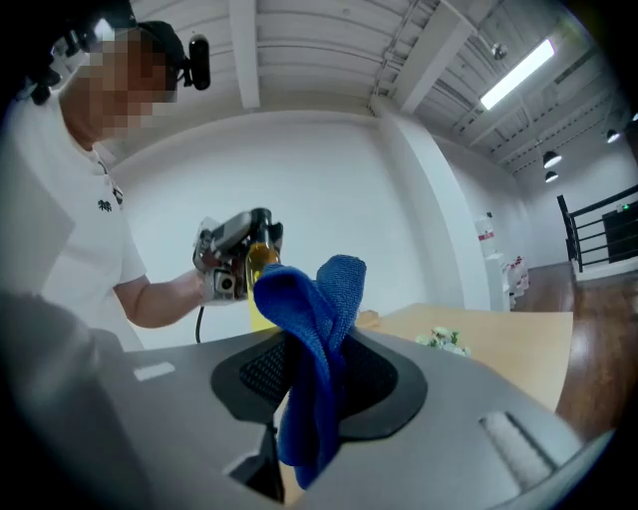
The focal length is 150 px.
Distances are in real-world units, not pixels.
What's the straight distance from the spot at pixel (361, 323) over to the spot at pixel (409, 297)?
0.511 metres.

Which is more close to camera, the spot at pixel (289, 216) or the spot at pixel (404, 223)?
The spot at pixel (289, 216).

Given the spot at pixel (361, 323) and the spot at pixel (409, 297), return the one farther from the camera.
The spot at pixel (409, 297).

